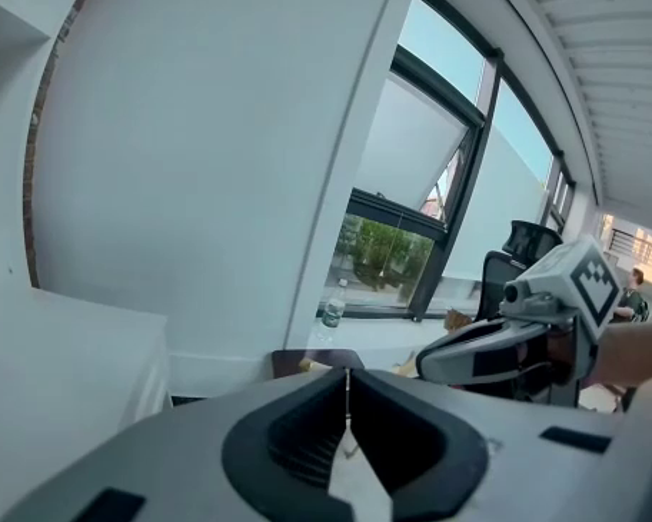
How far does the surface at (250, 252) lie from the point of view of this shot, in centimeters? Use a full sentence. The depth of the surface at (250, 252) is 72.2 centimeters.
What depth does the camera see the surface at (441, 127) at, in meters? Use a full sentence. In this image, the depth of the surface at (441, 127) is roughly 1.184 meters.
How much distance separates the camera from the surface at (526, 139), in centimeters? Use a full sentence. The range from the camera to the surface at (526, 139) is 136.9 centimeters.
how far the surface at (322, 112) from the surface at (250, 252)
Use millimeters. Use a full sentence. The surface at (322, 112) and the surface at (250, 252) are 530 millimeters apart.
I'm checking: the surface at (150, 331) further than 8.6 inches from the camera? yes
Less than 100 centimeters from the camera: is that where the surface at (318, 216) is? yes
